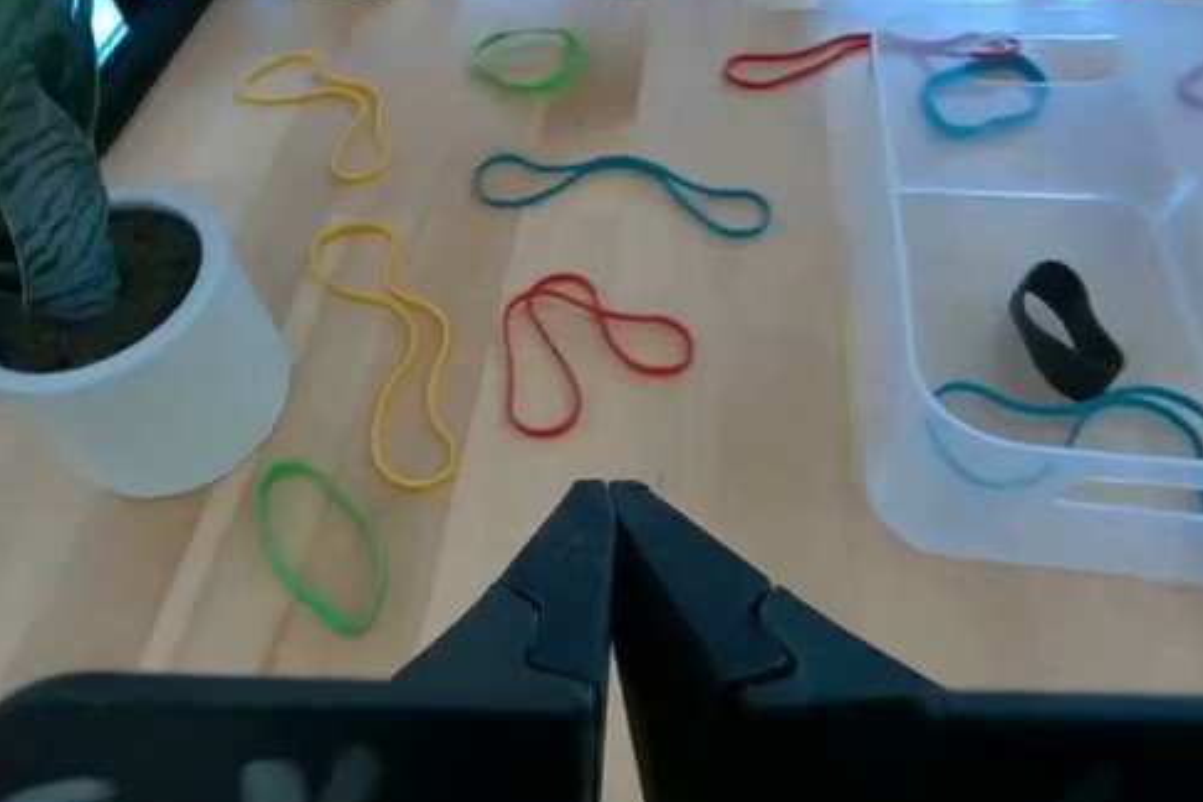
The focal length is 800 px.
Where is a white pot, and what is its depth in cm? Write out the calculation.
Pixel: (154, 414)
Endpoints: (35, 419), (247, 283)
Size in pixels = sqrt((247 - 35)^2 + (419 - 283)^2) = 252 px
Physical size ≈ 8.2 cm
Distance from the camera = focal length * physical size / size in pixels = 800 * 8.2 / 252 = 26.0 cm
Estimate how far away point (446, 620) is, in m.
0.266
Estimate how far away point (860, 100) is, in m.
0.396
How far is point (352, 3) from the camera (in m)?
0.504
